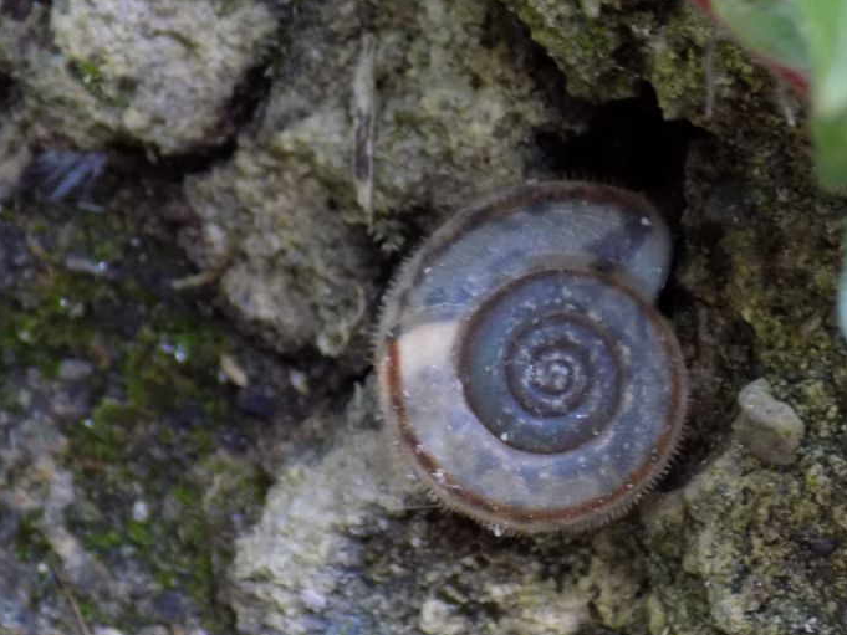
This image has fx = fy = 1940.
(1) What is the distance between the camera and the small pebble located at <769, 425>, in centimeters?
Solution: 6.8 cm
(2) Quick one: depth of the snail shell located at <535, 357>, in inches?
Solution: 3.0 in
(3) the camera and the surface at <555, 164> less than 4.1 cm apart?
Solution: no
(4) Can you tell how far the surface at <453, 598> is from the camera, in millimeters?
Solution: 74 mm
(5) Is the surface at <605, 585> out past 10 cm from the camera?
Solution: no
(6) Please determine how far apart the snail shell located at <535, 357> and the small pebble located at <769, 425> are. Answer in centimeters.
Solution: 1.1 cm
